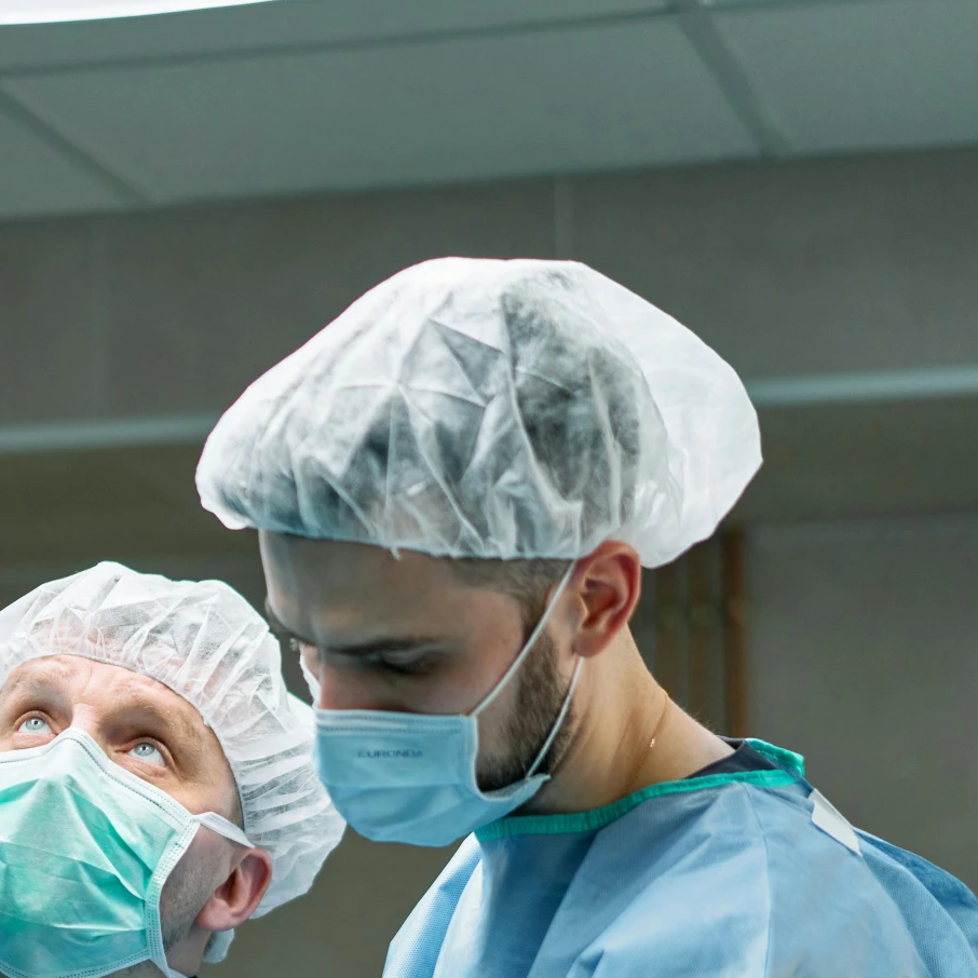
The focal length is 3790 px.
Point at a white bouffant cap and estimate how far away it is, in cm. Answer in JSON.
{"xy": [492, 421], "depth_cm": 197.7}
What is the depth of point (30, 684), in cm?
268.0
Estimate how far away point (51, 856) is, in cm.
253.0
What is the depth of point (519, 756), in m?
2.037
